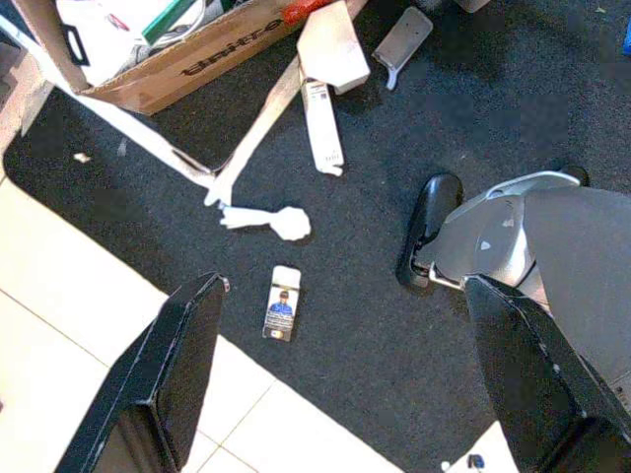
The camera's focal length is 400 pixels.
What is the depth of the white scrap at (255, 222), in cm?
64.4
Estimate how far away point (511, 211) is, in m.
0.293
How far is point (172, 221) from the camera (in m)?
0.652
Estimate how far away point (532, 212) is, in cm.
26.2
